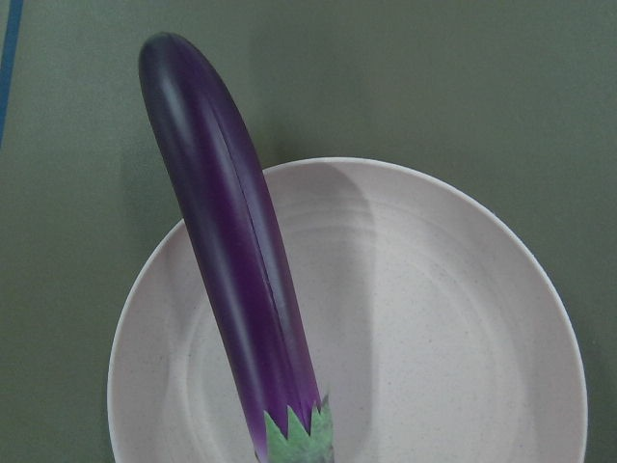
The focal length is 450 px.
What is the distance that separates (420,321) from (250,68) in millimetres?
179

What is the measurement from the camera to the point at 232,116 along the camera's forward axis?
202 millimetres

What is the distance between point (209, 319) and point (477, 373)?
144 millimetres

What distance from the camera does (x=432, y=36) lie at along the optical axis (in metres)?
0.259

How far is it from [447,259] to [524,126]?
86 mm

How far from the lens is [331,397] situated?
0.778ft

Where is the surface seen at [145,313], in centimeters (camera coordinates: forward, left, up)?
(23.8, 8.7, -4.2)

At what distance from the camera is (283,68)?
10.68 inches

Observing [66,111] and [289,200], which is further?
[66,111]

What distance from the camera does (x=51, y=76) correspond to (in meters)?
0.299

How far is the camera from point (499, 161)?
0.243 m

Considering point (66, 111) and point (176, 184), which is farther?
point (66, 111)

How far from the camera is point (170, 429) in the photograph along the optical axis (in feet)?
0.790

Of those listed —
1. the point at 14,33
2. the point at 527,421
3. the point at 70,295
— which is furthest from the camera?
the point at 14,33

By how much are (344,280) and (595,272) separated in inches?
5.02

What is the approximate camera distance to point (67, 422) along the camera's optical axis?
267 millimetres

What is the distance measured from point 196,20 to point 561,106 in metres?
0.223

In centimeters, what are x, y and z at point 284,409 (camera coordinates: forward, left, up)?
(19.4, 1.0, -7.6)

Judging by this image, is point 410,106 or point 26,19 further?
point 26,19

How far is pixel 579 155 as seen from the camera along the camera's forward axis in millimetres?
237

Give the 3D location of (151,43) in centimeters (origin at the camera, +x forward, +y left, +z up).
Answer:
(20.7, 7.2, 8.8)

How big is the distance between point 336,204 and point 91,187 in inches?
6.26

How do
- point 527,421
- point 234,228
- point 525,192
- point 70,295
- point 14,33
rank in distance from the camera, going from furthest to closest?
point 14,33
point 70,295
point 525,192
point 527,421
point 234,228
